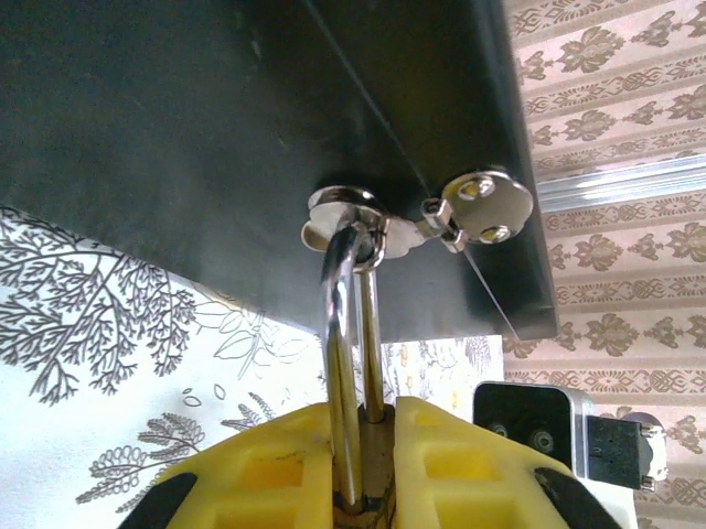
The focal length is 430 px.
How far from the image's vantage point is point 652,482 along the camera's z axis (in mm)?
150

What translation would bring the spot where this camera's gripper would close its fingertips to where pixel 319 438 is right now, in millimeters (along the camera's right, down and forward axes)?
(-8, -4, -20)

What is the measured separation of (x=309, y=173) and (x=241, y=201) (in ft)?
0.053

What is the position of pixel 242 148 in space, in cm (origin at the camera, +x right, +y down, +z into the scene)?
(-1.7, -1.7, 6.3)

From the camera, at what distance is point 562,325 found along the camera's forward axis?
0.700 metres

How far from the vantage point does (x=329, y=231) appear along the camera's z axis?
0.078 m

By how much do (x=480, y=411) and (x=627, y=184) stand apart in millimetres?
711

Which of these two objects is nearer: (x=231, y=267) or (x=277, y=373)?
(x=231, y=267)

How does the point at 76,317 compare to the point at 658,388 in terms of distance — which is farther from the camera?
the point at 658,388

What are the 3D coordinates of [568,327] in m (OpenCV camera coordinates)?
(0.344, 0.102, 0.694)

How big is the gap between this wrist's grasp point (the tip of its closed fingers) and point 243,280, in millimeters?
50

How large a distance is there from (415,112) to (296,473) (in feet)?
0.183

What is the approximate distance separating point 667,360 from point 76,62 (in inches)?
30.13

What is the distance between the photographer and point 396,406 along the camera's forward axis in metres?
0.086

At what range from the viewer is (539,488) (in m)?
0.058

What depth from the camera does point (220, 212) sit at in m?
0.080

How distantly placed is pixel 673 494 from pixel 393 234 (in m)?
0.701

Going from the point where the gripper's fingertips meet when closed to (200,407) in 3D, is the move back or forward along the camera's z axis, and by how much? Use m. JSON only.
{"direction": "forward", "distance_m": 0.024}

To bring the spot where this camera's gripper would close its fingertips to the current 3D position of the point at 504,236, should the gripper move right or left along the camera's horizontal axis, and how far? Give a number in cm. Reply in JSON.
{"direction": "right", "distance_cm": 2.4}

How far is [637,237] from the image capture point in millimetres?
703

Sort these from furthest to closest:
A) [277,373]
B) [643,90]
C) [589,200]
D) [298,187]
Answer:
[589,200] → [643,90] → [277,373] → [298,187]

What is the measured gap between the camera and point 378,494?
0.068 meters

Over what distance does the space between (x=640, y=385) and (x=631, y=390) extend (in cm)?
1.5

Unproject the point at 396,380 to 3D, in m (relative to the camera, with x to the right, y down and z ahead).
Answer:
(0.023, 0.067, 0.251)

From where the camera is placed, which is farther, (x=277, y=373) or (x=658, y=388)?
(x=658, y=388)

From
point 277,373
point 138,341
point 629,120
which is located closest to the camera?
point 138,341

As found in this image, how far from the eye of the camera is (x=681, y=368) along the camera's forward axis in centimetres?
60.9
